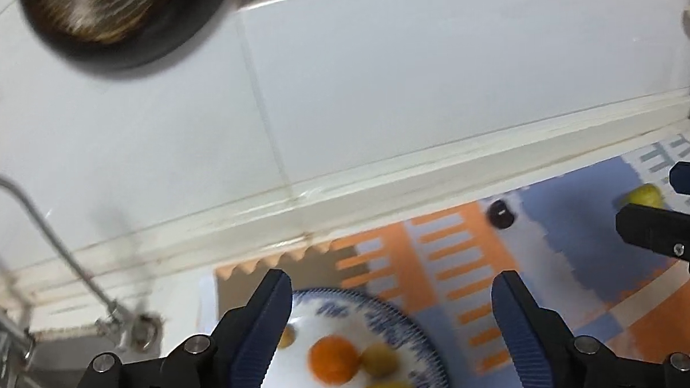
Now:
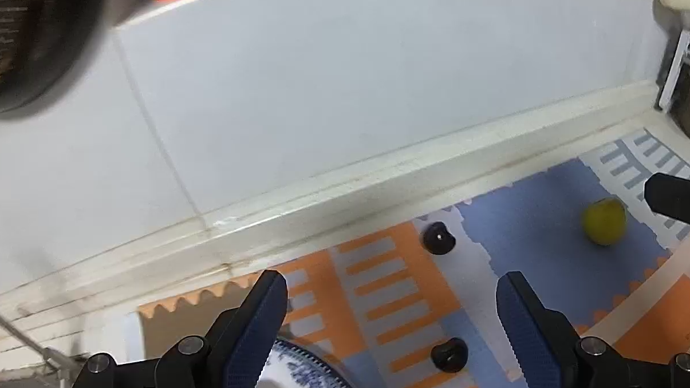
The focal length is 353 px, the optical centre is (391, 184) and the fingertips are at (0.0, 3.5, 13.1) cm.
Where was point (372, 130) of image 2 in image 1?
[446, 118]
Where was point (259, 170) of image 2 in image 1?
[348, 146]
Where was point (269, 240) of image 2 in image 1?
[349, 212]
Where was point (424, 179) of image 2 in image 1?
[488, 167]
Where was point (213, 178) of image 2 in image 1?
[306, 151]
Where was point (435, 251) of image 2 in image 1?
[498, 226]
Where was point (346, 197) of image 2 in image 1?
[420, 177]
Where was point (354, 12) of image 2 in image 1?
[435, 16]
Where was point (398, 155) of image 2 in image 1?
[466, 143]
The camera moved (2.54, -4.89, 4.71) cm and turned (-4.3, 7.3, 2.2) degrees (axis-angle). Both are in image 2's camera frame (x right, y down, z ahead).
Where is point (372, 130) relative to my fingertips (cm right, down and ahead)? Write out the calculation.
Match in image 1: (446, 118)
Lens distortion: small
With the camera's turn undone = (446, 118) rotated by (4.3, -7.3, -2.2) degrees = (398, 90)
Shift in y = 90 - 130 = -40 px
Pixels from centre = 90 - 184 = -94 px
Depth = (focal length × move down - pixels from centre × move ahead) / shift = (353 × (-4.89) - (-94) × 4.71) / (-40) = (-1726.17 - (-442.74)) / (-40) = -1283.43 / (-40) = 32.1 cm
Right of the camera = (x - centre x) × depth / focal length = (372 - 391) × 32.1 / 353 = -1.7 cm
Down from the camera = (y - centre y) × depth / focal length = (130 - 184) × 32.1 / 353 = -4.9 cm
Offset = (right, down, depth) - fingertips = (-1.7, -4.9, 32.1) - (0.0, 3.5, 13.1) = (-1.7, -8.4, 19.0) cm
Between the fingers? no
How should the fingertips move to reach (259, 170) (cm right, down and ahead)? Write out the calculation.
Match in image 1: (348, 146)
Lens distortion: small
With the camera's turn undone = (348, 146) rotated by (4.3, -7.3, -2.2) degrees = (299, 120)
Shift in y = 120 - 170 = -50 px
Pixels from centre = 120 - 184 = -64 px
Depth = (focal length × move down - pixels from centre × move ahead) / shift = (353 × (-4.89) - (-64) × 4.71) / (-50) = (-1726.17 - (-301.44)) / (-50) = -1424.73 / (-50) = 28.5 cm
Right of the camera ≈ -11.2 cm
Down from the camera ≈ -1.2 cm
Offset = (right, down, depth) - fingertips = (-11.2, -1.2, 28.5) - (0.0, 3.5, 13.1) = (-11.2, -4.7, 15.4) cm
Between the fingers? no
